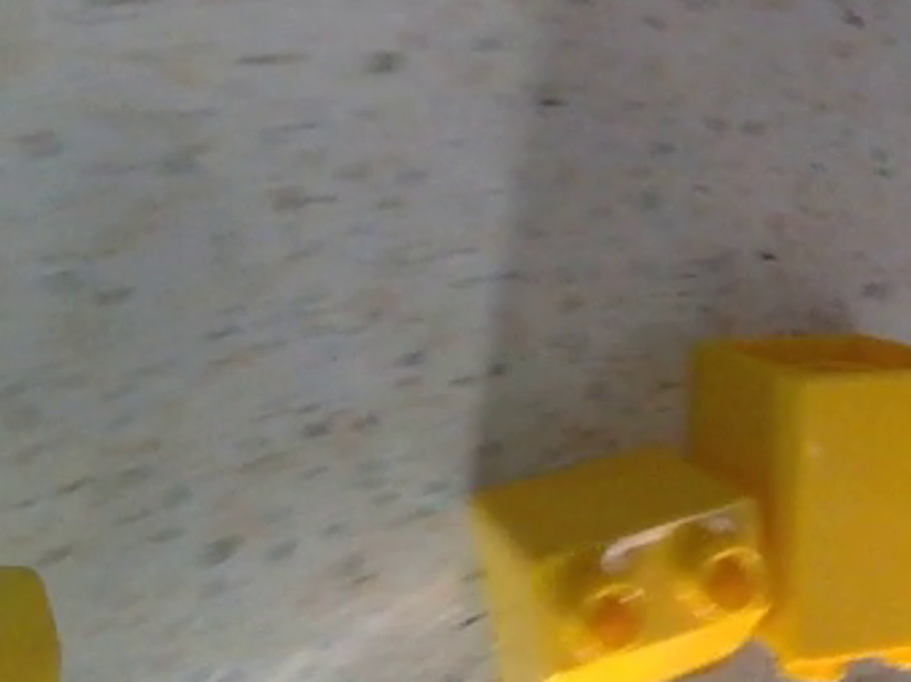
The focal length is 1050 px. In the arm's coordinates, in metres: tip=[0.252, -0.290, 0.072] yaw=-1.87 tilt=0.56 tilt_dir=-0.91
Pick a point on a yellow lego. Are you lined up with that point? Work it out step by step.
Yellow lego: at (626, 572)
Going straight down, the gripper lands at: (384, 472)
Error right in the image ≈ 0.023 m
Error up in the image ≈ -0.007 m
Image right, in the arm's axes = (cos(yaw), sin(yaw)) = (cos(-1.87), sin(-1.87)) = (-0.295, -0.956)
Image up, in the arm's axes = (-sin(yaw), cos(yaw)) = (0.956, -0.295)
Move = error right · image right + error up · image up = 0.023 · (-0.295, -0.956) + (-0.007) · (0.956, -0.295) = (-0.013, -0.020) m
Target = tip + move = (0.252, -0.290) + (-0.013, -0.020) = (0.239, -0.310) m
Distance to move = √((-0.013)² + (-0.020)²) = 0.024 m
Lined up (within 0.02 m)? 0.024 ≥ 0.02, so no
